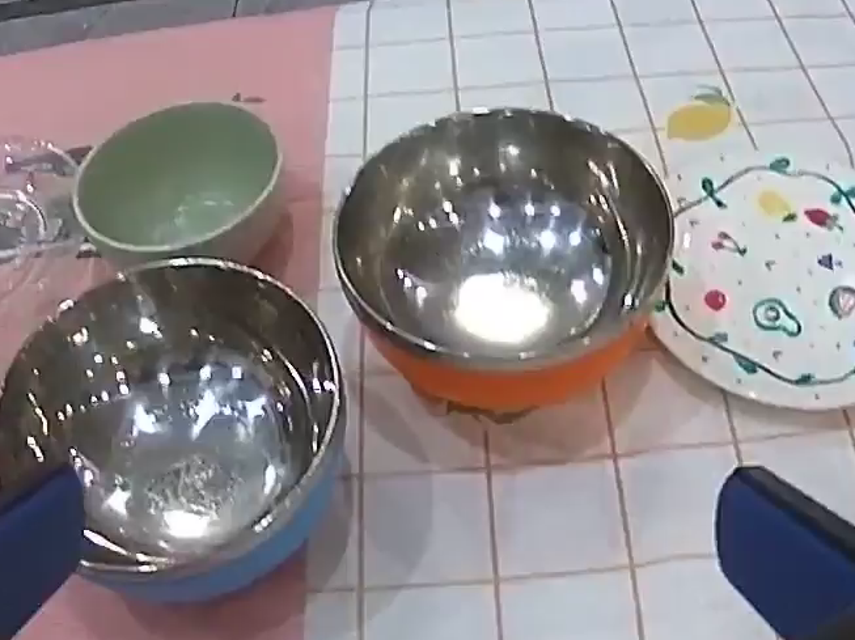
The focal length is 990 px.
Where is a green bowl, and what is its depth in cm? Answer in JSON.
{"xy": [182, 181], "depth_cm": 47.2}
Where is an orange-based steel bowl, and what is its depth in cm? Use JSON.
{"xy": [502, 246], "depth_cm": 40.2}
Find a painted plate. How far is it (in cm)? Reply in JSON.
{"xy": [800, 282], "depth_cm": 41.6}
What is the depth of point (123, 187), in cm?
45.9
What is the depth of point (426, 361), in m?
0.341
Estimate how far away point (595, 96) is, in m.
0.522
